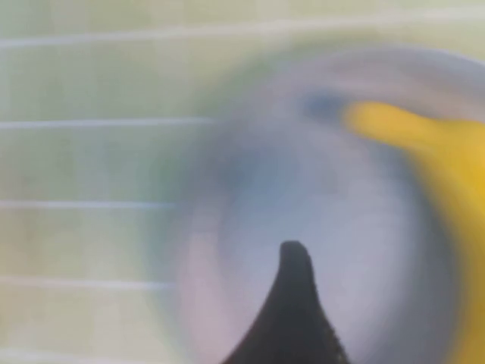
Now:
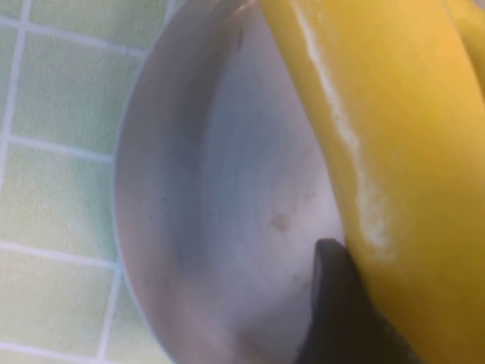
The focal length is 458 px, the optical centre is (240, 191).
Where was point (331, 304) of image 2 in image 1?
on the gripper
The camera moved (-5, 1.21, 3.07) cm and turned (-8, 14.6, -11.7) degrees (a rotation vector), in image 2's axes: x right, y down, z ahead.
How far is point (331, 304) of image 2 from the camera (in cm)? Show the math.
Match in image 1: it moves with the camera, so can't triangulate
Depth ≈ 8.4 cm
